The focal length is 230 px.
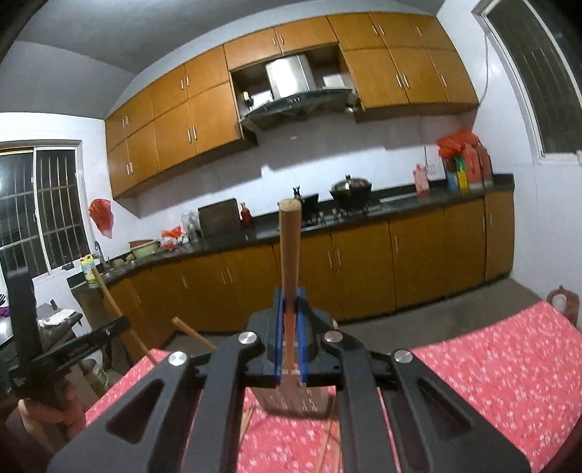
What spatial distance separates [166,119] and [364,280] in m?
2.080

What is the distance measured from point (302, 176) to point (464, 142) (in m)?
1.495

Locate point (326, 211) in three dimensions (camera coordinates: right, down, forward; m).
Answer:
(0.257, -0.181, 1.632)

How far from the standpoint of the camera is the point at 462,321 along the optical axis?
1098mm

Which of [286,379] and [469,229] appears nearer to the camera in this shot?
[286,379]

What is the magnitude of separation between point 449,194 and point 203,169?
7.124ft

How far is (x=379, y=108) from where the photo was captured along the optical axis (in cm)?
138.4

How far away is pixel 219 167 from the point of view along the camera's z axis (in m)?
2.007

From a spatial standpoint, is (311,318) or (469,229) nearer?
(311,318)

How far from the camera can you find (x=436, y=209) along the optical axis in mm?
1252

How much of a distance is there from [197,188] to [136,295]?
117.6 centimetres

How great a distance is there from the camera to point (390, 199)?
5.806 feet

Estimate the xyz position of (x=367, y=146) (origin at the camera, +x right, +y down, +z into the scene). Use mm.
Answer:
(658, -777, 1760)

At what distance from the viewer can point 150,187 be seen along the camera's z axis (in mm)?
2104

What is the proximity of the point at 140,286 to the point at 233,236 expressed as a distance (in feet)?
2.996

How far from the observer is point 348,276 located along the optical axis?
1.438m

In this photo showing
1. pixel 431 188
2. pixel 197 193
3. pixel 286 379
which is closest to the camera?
pixel 286 379

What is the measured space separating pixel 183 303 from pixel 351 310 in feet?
4.443

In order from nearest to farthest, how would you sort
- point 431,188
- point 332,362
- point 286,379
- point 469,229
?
point 332,362 → point 286,379 → point 469,229 → point 431,188

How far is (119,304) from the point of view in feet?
4.162

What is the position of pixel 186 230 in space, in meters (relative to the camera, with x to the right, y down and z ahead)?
(-1.032, -0.061, 2.070)

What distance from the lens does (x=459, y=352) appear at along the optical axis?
0.337 m

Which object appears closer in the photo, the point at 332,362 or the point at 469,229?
the point at 332,362
